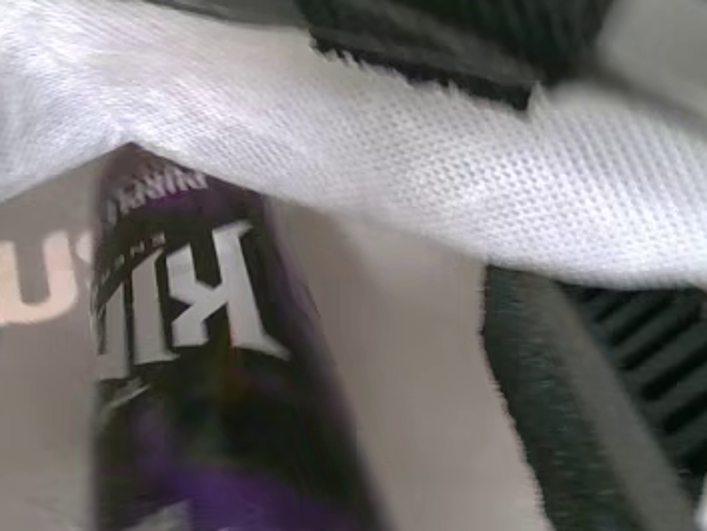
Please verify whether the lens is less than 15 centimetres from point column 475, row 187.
yes
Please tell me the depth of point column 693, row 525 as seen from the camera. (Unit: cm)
6.9 centimetres
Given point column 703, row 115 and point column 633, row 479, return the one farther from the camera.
point column 703, row 115
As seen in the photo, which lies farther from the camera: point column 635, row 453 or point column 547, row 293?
point column 547, row 293
